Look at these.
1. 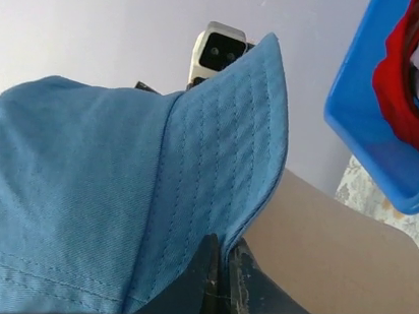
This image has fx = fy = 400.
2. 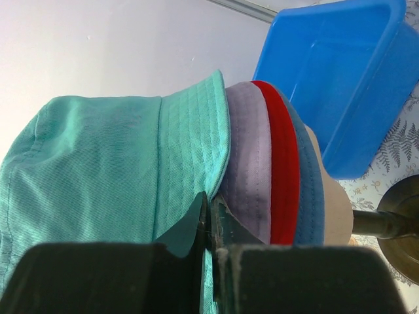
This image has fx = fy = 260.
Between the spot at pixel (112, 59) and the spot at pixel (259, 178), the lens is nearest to the spot at pixel (259, 178).
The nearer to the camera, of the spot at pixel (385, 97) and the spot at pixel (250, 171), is the spot at pixel (250, 171).
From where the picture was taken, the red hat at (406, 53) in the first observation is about 469 mm away.
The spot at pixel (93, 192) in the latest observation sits 145 mm from the camera.
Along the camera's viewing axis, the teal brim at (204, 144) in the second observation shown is 150 mm out.
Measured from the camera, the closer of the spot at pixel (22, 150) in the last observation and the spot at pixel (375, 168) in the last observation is the spot at pixel (22, 150) in the last observation.
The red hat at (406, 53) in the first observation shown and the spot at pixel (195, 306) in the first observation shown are 481 mm apart.
